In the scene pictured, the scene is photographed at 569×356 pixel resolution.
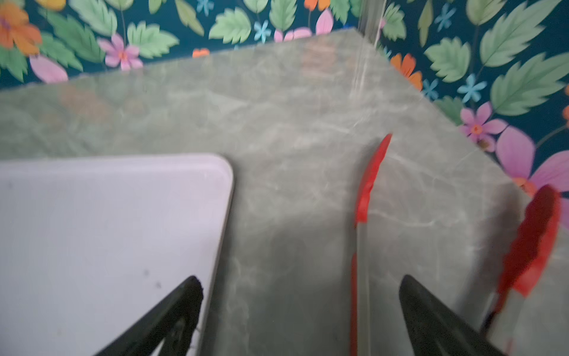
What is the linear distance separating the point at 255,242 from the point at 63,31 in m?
0.453

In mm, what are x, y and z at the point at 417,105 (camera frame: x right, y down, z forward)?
(149, -77, 249)

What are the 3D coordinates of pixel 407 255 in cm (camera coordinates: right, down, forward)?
(8.2, 5.9, 14.9)

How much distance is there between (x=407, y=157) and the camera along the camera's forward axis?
0.664 feet

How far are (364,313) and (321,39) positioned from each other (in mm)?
388

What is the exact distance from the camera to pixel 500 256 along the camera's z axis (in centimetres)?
14.6

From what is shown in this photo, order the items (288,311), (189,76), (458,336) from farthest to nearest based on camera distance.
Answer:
1. (189,76)
2. (288,311)
3. (458,336)

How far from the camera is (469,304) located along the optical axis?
0.131 meters

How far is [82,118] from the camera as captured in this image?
0.870ft

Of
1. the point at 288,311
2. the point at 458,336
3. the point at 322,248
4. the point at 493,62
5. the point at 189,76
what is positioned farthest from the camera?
the point at 189,76

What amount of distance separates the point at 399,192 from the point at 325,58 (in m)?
0.242

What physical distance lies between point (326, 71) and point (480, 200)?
0.239 metres

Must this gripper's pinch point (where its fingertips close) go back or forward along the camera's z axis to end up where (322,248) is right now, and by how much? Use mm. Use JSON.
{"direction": "forward", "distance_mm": 61}

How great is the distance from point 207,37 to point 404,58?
36.0 cm

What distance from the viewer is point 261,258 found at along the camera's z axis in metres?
0.153

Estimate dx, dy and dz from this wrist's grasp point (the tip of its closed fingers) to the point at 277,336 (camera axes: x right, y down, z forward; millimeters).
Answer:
(-12, 47, 32)

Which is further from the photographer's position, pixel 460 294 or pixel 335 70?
pixel 335 70

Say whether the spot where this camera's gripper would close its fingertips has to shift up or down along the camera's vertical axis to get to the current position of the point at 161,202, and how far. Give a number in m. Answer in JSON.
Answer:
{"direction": "up", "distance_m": 0.024}

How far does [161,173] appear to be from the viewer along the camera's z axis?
0.662 ft

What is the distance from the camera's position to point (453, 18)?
271 mm

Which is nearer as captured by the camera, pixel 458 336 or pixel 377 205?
pixel 458 336

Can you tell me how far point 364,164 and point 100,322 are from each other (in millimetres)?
232

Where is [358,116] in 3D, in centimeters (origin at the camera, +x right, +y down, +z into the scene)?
(7.3, -6.2, 24.0)

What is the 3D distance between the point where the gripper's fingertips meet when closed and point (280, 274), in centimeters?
5.7

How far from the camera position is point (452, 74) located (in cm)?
29.0

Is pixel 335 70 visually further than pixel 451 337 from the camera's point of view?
Yes

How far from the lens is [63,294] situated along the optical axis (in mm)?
143
